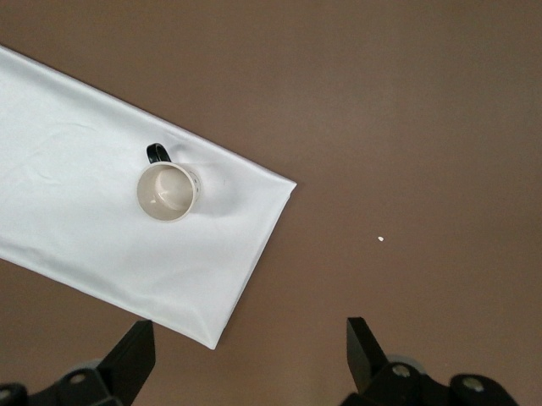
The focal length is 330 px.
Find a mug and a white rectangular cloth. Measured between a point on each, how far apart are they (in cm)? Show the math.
Mug: at (168, 188), depth ≈ 58.3 cm
White rectangular cloth: at (76, 227), depth ≈ 59.0 cm
Gap in the image plane ≈ 18.4 cm
Depth gap = 59.0 - 58.3 = 0.7 cm
Total distance = √(gap in the image plane² + depth gap²) = √(18.4² + 0.7²) = 18.4 cm
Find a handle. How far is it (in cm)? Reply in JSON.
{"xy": [157, 154], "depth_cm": 51.3}
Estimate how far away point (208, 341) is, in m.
0.617
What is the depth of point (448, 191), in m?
0.596
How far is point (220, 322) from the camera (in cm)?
61.5
